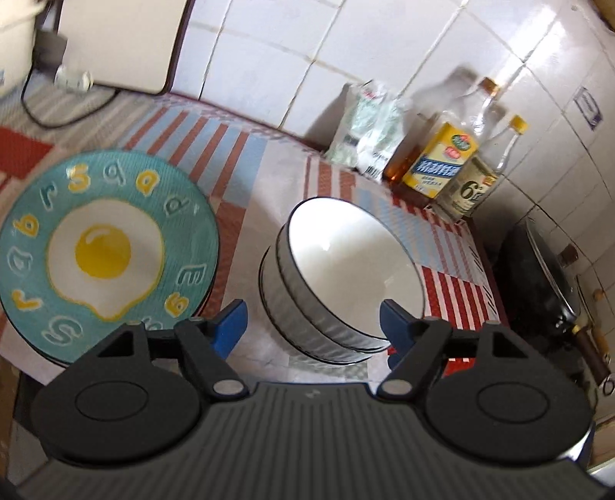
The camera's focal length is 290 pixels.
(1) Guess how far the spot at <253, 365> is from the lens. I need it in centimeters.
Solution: 21 centimeters
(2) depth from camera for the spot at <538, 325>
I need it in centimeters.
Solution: 40 centimeters
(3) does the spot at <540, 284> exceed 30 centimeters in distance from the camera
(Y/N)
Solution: Y
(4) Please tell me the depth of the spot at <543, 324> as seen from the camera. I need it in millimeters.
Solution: 392 millimeters
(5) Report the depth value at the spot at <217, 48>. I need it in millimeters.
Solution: 353 millimeters
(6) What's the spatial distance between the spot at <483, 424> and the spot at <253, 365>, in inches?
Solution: 8 inches
